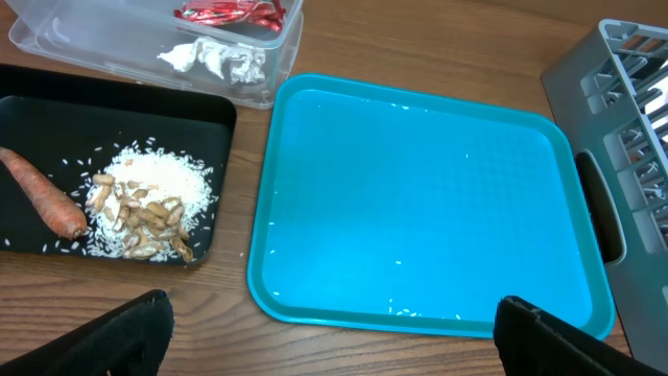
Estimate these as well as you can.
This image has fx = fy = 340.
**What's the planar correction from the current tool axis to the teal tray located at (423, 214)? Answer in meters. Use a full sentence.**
The sideways and vertical offset from the gripper's axis to the teal tray located at (423, 214) is 0.104 m right and 0.132 m down.

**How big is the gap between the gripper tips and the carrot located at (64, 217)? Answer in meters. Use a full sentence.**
The separation between the fingertips and the carrot measures 0.321 m.

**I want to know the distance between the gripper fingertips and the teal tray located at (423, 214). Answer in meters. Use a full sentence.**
Measured from the fingertips, the teal tray located at (423, 214) is 0.323 m away.

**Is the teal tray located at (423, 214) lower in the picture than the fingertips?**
No.

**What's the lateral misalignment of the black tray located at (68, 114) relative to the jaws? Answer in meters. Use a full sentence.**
The side offset from the fingertips to the black tray located at (68, 114) works out to 0.294 m left.

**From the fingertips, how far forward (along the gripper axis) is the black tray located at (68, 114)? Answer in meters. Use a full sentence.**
The approach depth from the fingertips to the black tray located at (68, 114) is about 0.297 m.

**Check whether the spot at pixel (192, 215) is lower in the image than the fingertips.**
No.

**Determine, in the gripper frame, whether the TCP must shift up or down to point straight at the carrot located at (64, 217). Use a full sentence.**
To aim directly at the carrot located at (64, 217), the end effector must shift, in its own frame, down.

